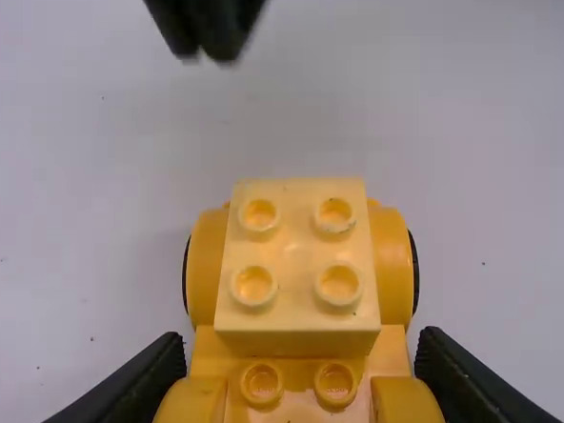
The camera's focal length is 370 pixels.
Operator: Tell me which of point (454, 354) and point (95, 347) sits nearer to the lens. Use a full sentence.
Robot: Between point (454, 354) and point (95, 347), the one more in the foreground is point (454, 354).
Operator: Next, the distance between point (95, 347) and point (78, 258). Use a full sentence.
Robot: The straight-line distance between point (95, 347) and point (78, 258) is 1.4 inches.
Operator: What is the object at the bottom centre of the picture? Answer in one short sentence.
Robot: It is a yellow toy made of studded building bricks.
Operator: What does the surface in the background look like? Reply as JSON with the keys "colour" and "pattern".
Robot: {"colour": "light grey", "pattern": "plain with small dark specks"}
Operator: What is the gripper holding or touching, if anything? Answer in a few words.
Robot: A yellow studded brick toy
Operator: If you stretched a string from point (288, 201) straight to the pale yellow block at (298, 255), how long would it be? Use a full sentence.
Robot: The distance from point (288, 201) to the pale yellow block at (298, 255) is 0.6 inches.
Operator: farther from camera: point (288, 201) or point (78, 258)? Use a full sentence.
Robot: Of point (288, 201) and point (78, 258), the one farther from the camera is point (78, 258).
